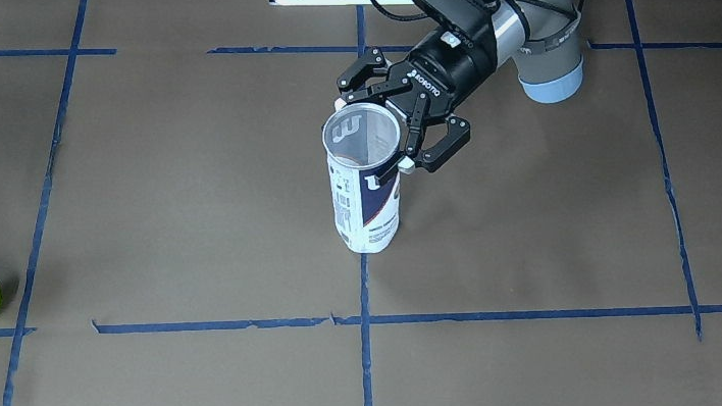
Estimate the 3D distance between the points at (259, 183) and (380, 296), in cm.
21.8
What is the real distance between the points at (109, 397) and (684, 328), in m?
0.67
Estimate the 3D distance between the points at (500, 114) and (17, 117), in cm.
63.9
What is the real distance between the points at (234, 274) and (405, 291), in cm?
20.8
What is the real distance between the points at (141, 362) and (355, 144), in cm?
35.0
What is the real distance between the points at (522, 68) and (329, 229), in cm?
30.3
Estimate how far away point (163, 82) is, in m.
0.96
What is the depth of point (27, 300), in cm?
82.1
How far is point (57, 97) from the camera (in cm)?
93.6
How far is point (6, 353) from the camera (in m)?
0.80
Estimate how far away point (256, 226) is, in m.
0.88
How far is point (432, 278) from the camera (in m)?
0.86
